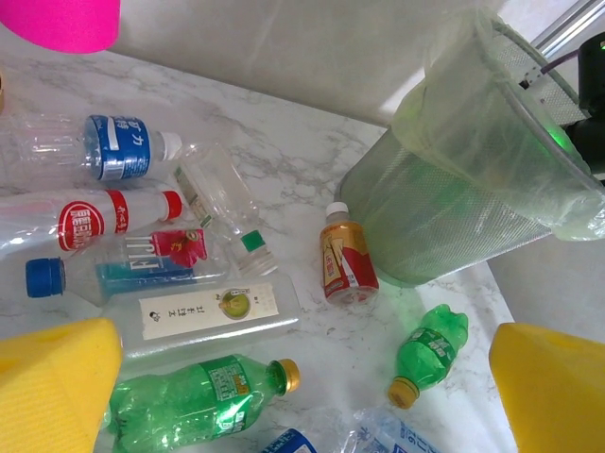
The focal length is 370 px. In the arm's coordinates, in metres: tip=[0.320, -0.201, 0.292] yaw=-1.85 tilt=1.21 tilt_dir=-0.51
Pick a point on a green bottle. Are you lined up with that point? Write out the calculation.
Green bottle: at (189, 401)
Where the gripper would land, going straight down: (130, 429)
Offset right in the image ≈ 0.034 m
Offset up in the image ≈ 0.021 m
Image right, in the arm's axes = (cos(yaw), sin(yaw)) = (cos(-1.85), sin(-1.85)) = (-0.276, -0.961)
Image up, in the arm's axes = (-sin(yaw), cos(yaw)) = (0.961, -0.276)
Move = offset right · image right + offset up · image up = 0.034 · (-0.276, -0.961) + 0.021 · (0.961, -0.276) = (0.011, -0.038) m
Goal = tip + move = (0.320, -0.201) + (0.011, -0.038) = (0.331, -0.239) m
Length of the move = √(0.011² + (-0.038)²) = 0.040 m
Lined up (within 0.02 m)? 0.040 ≥ 0.02, so no
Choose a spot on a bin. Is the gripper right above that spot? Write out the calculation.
Bin: at (454, 189)
Where the gripper would land, going straight down: (130, 429)
Offset right in the image ≈ 0.238 m
Offset up in the image ≈ 0.232 m
Image right, in the arm's axes = (cos(yaw), sin(yaw)) = (cos(-1.85), sin(-1.85)) = (-0.276, -0.961)
Image up, in the arm's axes = (-sin(yaw), cos(yaw)) = (0.961, -0.276)
Move = offset right · image right + offset up · image up = 0.238 · (-0.276, -0.961) + 0.232 · (0.961, -0.276) = (0.157, -0.293) m
Goal = tip + move = (0.320, -0.201) + (0.157, -0.293) = (0.477, -0.494) m
Length of the move = √(0.157² + (-0.293)²) = 0.332 m
Lined up (within 0.02 m)? 0.332 ≥ 0.02, so no
